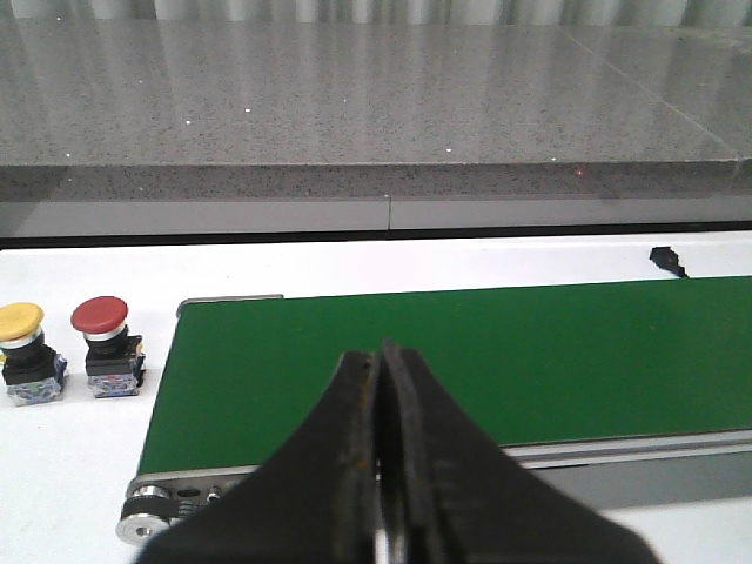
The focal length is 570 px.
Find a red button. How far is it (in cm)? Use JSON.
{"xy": [100, 314], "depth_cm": 42.3}
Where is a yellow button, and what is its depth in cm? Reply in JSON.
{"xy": [19, 317], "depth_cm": 41.7}
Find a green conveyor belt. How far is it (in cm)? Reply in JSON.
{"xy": [625, 358], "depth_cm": 40.2}
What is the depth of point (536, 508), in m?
0.062
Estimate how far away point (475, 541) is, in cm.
5.3
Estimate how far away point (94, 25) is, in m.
1.043
